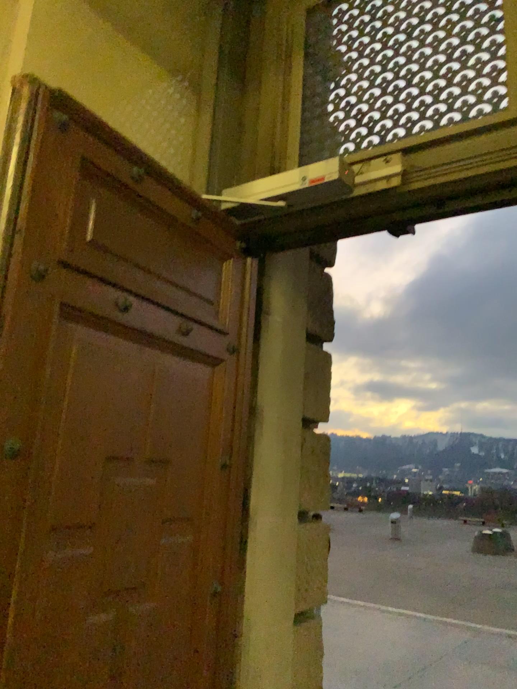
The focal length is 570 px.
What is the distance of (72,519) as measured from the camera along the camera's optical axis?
1.79 m

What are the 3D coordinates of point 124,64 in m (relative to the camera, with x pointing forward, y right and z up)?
(2.83, -0.66, 1.35)

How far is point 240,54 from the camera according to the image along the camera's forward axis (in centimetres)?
318

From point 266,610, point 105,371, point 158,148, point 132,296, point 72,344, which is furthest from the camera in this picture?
point 158,148

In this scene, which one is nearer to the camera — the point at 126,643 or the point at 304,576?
the point at 126,643

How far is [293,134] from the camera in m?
3.00

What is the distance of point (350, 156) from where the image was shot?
2.60m

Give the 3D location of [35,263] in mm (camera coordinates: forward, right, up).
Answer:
(1704, -662, 218)

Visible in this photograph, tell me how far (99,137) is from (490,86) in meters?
1.66

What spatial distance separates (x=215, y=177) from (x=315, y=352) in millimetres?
1139

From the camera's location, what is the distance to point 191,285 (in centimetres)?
241

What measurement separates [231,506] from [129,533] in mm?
656

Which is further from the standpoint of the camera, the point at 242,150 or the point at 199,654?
the point at 242,150

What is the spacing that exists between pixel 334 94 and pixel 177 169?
3.00ft

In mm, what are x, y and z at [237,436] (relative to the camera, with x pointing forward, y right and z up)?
(2646, -95, -457)

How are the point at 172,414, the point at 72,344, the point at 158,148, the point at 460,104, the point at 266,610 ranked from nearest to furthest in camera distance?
the point at 72,344 → the point at 172,414 → the point at 460,104 → the point at 266,610 → the point at 158,148

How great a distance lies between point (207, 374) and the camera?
249 cm

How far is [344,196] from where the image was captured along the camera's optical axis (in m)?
2.61

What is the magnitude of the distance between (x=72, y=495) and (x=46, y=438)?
0.71 feet

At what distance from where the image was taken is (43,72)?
95.3 inches

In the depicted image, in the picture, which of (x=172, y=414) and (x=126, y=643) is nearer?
(x=126, y=643)

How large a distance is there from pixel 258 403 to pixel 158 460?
76 centimetres

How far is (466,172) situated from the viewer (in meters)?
2.28
